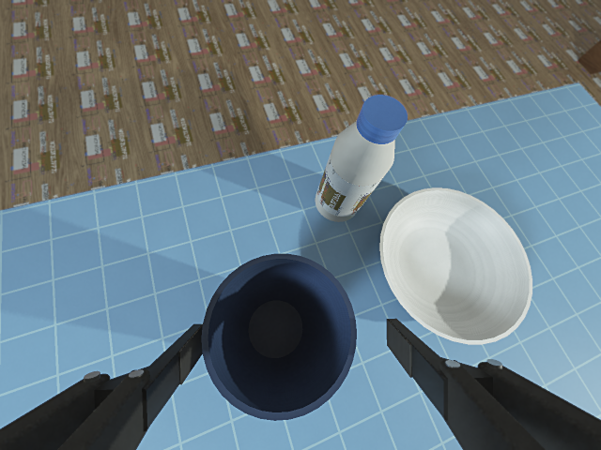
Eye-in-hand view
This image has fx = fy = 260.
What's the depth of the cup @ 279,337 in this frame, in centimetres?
22.9cm
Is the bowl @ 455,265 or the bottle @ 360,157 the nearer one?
the bottle
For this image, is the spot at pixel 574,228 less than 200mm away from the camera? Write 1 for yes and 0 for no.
0
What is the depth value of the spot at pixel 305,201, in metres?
0.285m
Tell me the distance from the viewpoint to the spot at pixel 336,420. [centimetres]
21.5cm
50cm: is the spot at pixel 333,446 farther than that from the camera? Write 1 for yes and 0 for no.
0
